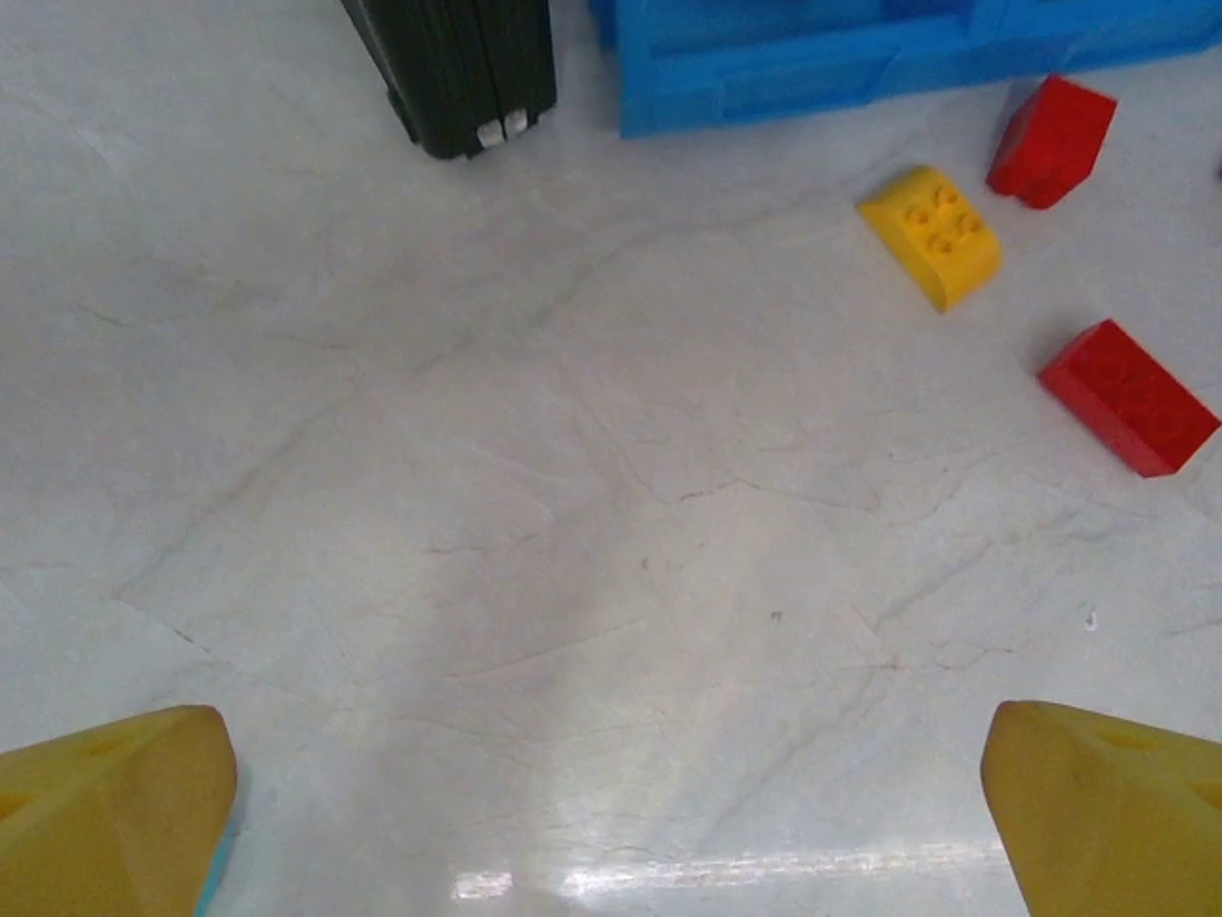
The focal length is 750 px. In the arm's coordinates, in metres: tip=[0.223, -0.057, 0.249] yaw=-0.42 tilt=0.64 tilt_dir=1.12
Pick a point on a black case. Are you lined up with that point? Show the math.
Black case: at (468, 67)
Where the gripper would land if it went straight down: (591, 642)
Error right in the image ~ -0.045 m
Error up in the image ~ 0.213 m
Image right, in the arm's axes = (cos(yaw), sin(yaw)) = (cos(-0.42), sin(-0.42)) = (0.913, -0.408)
Image up, in the arm's axes = (-sin(yaw), cos(yaw)) = (0.408, 0.913)
Move = error right * image right + error up * image up = -0.045 * (0.913, -0.408) + 0.213 * (0.408, 0.913) = (0.046, 0.213) m
Goal = tip + move = (0.223, -0.057) + (0.046, 0.213) = (0.269, 0.156) m
Length of the move = sqrt(0.046**2 + 0.213**2) = 0.218 m
Lined up (within 0.02 m)? 0.218 >= 0.02, so no
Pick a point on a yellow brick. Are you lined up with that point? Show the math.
Yellow brick: at (919, 214)
Where the gripper would land if it went straight down: (591, 642)
Error right in the image ~ 0.145 m
Error up in the image ~ 0.181 m
Image right, in the arm's axes = (cos(yaw), sin(yaw)) = (cos(-0.42), sin(-0.42)) = (0.913, -0.408)
Image up, in the arm's axes = (-sin(yaw), cos(yaw)) = (0.408, 0.913)
Move = error right * image right + error up * image up = 0.145 * (0.913, -0.408) + 0.181 * (0.408, 0.913) = (0.206, 0.106) m
Goal = tip + move = (0.223, -0.057) + (0.206, 0.106) = (0.429, 0.049) m
Length of the move = sqrt(0.206**2 + 0.106**2) = 0.232 m
Lined up (within 0.02 m)? 0.232 >= 0.02, so no
